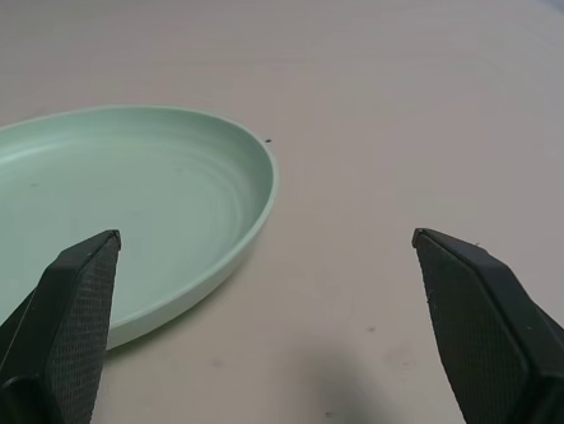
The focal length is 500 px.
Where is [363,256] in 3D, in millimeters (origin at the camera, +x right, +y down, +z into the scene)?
(33, 19, 215)

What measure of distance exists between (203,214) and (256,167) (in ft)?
0.12

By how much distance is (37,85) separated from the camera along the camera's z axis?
15.98 inches

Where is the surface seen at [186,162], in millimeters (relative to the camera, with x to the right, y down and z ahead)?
(-53, -28, 274)

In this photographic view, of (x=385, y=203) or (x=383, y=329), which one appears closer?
(x=383, y=329)

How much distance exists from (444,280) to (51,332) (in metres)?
0.08

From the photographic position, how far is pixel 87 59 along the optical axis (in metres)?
0.46

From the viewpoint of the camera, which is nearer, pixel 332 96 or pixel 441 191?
pixel 441 191

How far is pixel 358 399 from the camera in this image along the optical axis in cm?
15.9

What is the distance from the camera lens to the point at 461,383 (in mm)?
104

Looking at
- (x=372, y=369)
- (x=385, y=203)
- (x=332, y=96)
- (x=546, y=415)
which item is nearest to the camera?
(x=546, y=415)

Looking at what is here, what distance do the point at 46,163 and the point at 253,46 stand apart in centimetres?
24.2

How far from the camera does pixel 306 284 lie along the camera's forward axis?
7.96 inches

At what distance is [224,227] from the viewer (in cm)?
22.7

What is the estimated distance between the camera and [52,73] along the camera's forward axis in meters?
0.43

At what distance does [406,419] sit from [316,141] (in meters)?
0.18

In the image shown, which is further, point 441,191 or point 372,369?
point 441,191

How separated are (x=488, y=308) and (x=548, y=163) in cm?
20.5

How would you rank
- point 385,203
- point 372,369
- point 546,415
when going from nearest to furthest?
1. point 546,415
2. point 372,369
3. point 385,203

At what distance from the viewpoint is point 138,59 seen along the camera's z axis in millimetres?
451

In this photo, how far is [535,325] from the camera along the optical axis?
8.9 centimetres

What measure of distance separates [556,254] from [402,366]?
88 mm

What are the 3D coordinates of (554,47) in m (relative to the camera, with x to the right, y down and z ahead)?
(0.211, -0.128, 0.414)
